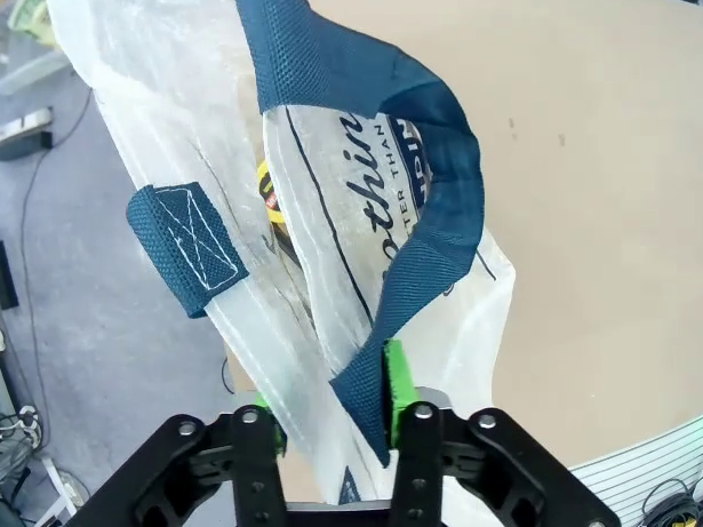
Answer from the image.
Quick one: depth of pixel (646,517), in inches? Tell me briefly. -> Relative to the camera, pixel (646,517) sits at a depth of 25.8in.
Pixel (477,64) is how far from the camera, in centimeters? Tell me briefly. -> Seen from the camera, pixel (477,64) lies at a depth of 36.1cm.
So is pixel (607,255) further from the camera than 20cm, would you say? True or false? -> True
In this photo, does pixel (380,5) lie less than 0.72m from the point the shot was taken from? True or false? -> True
